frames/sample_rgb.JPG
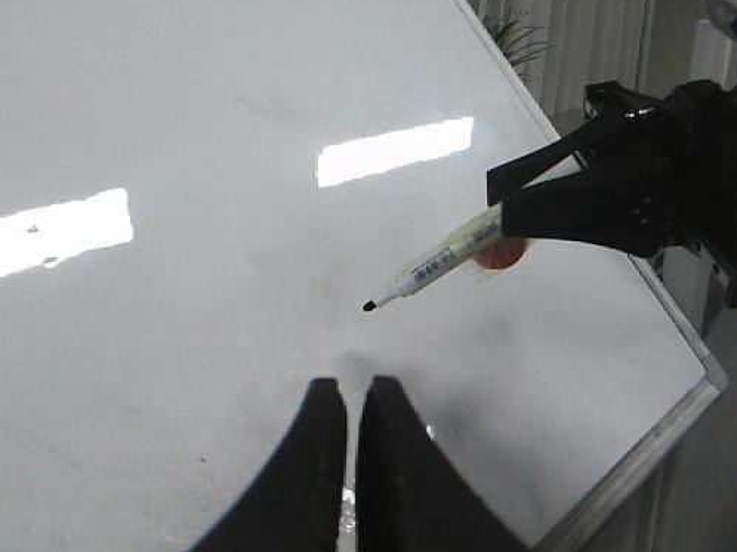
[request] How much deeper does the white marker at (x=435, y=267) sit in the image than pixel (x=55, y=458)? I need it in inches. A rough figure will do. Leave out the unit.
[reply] 3
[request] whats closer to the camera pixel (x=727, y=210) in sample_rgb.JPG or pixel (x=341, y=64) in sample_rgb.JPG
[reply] pixel (x=727, y=210) in sample_rgb.JPG
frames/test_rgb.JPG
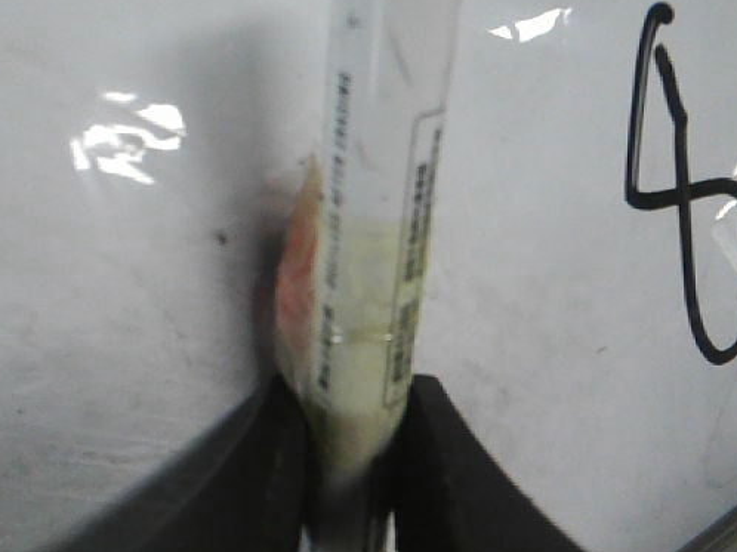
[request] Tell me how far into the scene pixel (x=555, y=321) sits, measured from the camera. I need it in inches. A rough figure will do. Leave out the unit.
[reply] 6
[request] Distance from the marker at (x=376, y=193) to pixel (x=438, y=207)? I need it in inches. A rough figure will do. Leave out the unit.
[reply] 2
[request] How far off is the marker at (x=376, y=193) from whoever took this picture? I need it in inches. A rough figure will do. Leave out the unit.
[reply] 3
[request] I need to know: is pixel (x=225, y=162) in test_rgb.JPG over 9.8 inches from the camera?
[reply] No.
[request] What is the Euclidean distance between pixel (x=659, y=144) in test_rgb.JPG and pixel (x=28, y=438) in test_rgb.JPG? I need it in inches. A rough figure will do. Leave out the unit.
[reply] 6
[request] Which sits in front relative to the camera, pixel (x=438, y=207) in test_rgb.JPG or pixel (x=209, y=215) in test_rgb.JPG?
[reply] pixel (x=209, y=215) in test_rgb.JPG
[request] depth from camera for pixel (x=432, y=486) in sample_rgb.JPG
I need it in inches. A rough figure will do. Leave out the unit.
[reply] 3
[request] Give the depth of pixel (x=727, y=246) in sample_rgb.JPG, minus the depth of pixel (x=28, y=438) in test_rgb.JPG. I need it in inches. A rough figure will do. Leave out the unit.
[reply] 8
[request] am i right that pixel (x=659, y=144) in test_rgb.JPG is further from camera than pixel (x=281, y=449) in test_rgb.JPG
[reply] Yes.
